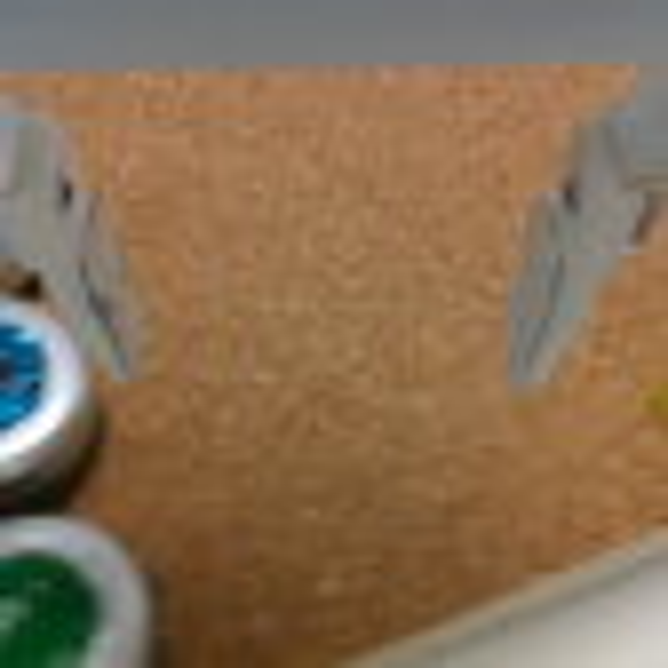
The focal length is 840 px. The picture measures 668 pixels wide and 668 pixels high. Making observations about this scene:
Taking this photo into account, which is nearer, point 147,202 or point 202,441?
point 202,441

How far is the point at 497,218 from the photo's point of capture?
0.379 meters

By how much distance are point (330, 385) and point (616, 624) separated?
0.129 m

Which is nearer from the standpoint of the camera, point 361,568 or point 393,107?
point 361,568

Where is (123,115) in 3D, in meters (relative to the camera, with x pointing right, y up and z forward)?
(-0.100, 0.101, 0.386)

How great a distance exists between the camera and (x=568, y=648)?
0.858ft

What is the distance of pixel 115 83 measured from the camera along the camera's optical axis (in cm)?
39.6

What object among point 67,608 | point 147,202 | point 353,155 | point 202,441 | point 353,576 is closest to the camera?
point 67,608

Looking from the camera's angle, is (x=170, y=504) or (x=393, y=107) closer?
(x=170, y=504)

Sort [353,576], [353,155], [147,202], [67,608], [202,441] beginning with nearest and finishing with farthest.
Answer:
[67,608] → [353,576] → [202,441] → [147,202] → [353,155]

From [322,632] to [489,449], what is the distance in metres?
0.092

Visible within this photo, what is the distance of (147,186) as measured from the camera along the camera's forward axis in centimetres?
36.5

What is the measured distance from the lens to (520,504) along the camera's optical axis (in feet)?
1.000

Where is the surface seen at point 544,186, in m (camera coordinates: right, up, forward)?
(0.095, 0.070, 0.394)

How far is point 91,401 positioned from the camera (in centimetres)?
27.1

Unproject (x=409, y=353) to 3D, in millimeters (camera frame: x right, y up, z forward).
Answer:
(27, -7, 334)

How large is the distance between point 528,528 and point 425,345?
0.269 ft

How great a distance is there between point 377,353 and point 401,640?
10.9cm

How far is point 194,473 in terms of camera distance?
29.6 centimetres

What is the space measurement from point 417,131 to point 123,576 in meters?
0.254

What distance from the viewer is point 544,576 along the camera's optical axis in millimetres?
292

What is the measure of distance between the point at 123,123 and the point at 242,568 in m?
0.214

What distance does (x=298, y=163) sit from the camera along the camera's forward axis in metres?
0.383
